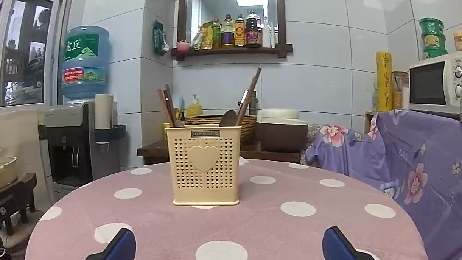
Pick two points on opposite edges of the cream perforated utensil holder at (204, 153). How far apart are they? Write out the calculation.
Physical size ≈ 12.9 cm
Edge pixels: (170, 165), (238, 165)
Apparent size = 238 − 170 = 68 px
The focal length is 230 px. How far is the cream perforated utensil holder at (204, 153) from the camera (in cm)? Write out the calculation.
Depth = focal length × physical size / apparent size = 230 × 12.9 / 68 = 43.6 cm
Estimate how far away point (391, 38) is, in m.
1.09
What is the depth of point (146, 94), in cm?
117.3
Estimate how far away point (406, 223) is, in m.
0.33
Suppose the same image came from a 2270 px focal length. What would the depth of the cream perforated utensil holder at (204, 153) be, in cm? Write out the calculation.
Depth = focal length × physical size / apparent size = 2270 × 12.9 / 68 = 430.6 cm
